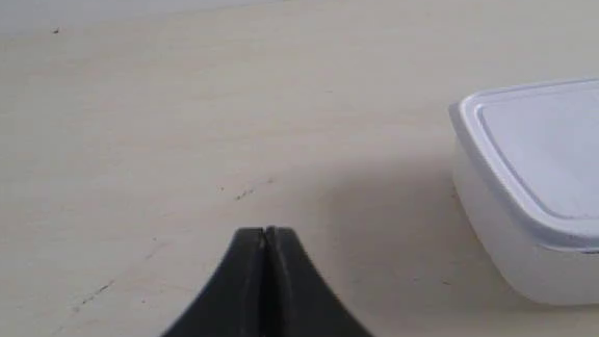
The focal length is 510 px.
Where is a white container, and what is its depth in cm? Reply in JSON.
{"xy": [526, 170], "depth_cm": 27.3}
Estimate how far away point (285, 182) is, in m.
0.38
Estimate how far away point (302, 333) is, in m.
0.07
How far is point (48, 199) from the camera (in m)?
0.40
